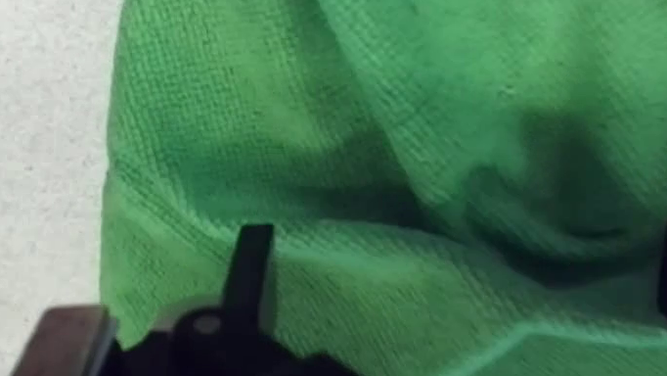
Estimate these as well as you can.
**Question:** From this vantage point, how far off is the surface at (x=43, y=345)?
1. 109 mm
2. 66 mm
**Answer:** 1. 109 mm

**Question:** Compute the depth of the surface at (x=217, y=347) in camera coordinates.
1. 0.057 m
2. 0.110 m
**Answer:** 2. 0.110 m

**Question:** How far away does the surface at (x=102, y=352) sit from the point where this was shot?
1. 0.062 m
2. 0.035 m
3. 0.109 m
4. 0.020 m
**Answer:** 3. 0.109 m

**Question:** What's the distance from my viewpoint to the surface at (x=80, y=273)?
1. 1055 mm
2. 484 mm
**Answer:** 1. 1055 mm

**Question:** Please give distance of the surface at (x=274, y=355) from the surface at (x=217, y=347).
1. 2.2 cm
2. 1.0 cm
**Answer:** 2. 1.0 cm

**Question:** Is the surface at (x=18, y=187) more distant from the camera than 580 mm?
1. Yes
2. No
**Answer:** 1. Yes

